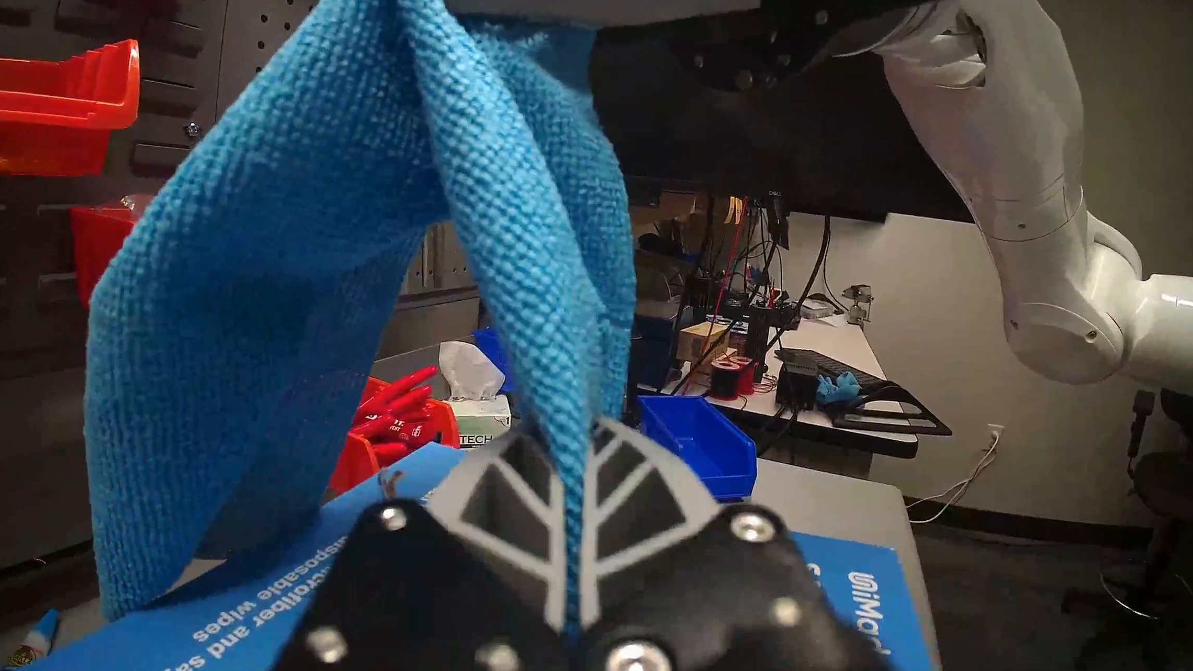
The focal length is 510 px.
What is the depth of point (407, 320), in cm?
66.8
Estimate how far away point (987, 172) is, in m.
0.29
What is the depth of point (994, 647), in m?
1.32
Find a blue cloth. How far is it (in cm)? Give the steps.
Position in the image: (244, 303)
Edge pixels: (93, 295), (629, 219)
Span in the image = √((629 - 93)² + (295 - 219)²) = 541 px
Physical span ≈ 12.9 cm
Distance from the camera = focal length × physical span / span in the image = 510 × 12.9 / 541 = 12.2 cm
